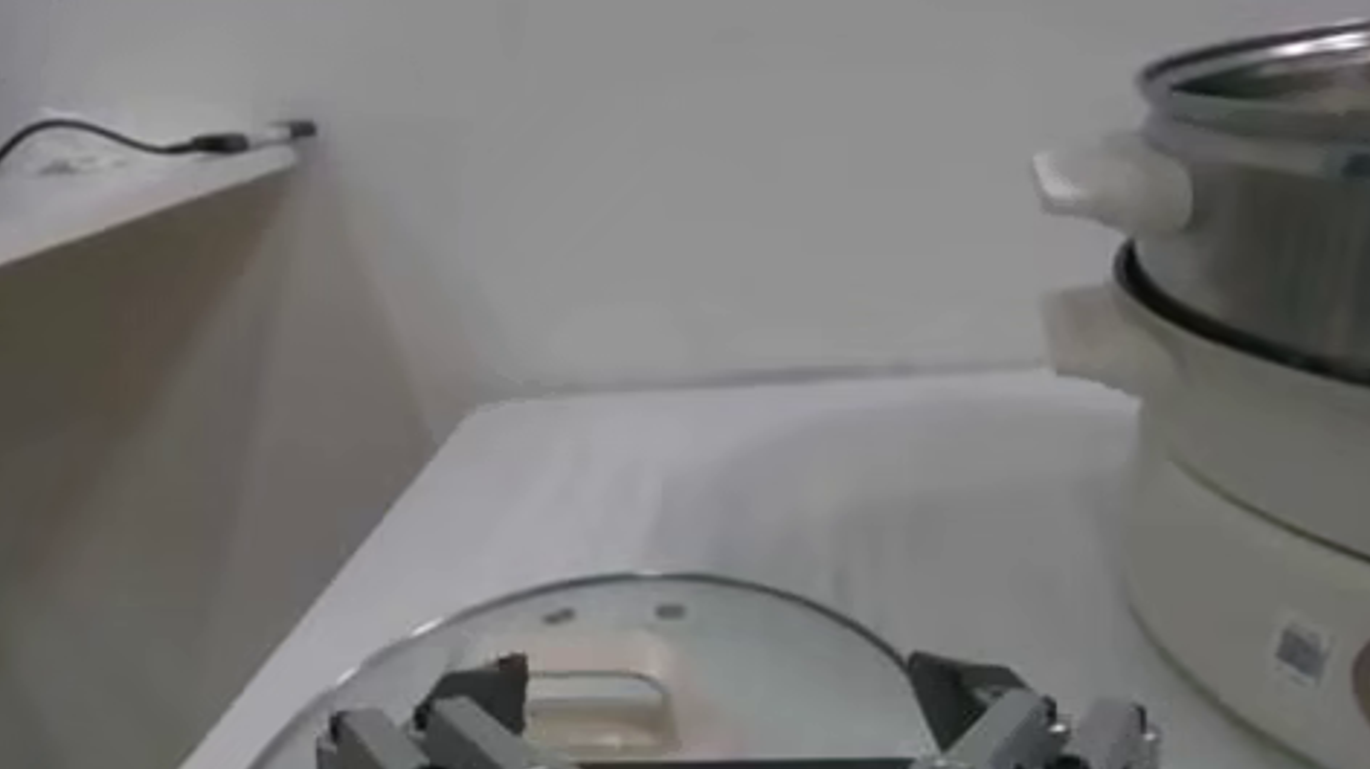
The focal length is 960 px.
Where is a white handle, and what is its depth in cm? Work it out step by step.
Position in the image: (1116, 184)
Opposite edges: (1037, 185), (1188, 185)
Size in pixels = 1188 − 1037 = 151 px
Actual size ≈ 4.7 cm
Distance from the camera = focal length × actual size ÷ size in pixels = 960 × 4.7 ÷ 151 = 29.9 cm
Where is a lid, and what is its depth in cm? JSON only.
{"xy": [793, 683], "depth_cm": 39.8}
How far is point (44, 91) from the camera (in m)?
0.70
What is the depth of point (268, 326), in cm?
75.0
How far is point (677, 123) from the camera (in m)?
0.65
